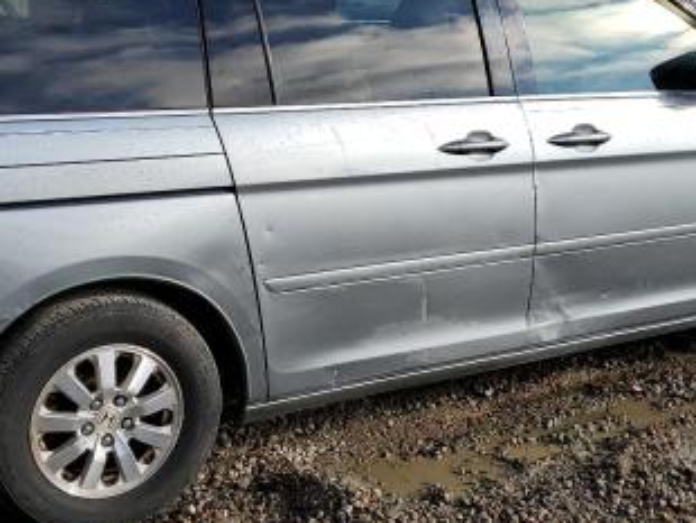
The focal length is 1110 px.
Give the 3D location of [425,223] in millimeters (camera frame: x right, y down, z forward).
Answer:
(250, -125, 3646)

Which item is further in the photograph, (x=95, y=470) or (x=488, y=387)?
(x=488, y=387)

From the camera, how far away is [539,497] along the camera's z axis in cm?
357

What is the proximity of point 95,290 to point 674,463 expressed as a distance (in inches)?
79.3

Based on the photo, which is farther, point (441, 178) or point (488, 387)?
point (488, 387)

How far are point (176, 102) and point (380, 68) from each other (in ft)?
2.43

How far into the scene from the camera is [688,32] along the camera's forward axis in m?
4.40

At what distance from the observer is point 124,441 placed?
10.6 feet

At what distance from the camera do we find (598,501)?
3.54 m

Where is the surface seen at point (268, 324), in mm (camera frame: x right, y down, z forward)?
(-248, 194, 3437)

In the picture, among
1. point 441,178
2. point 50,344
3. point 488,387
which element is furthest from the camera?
point 488,387

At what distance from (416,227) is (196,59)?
2.95 ft

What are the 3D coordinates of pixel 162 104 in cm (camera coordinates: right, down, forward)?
(-55, -47, 324)

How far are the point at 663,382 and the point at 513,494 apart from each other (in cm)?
124

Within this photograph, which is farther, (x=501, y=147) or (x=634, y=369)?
(x=634, y=369)

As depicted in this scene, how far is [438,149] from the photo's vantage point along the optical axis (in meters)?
3.65

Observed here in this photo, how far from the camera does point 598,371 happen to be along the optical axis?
467 centimetres

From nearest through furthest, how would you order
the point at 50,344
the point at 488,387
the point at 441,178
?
the point at 50,344
the point at 441,178
the point at 488,387

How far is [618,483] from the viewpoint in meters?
3.65

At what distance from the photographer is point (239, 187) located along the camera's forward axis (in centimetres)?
329

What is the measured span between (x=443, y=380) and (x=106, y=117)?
5.31 ft

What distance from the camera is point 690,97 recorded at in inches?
170

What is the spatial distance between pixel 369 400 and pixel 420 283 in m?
0.81
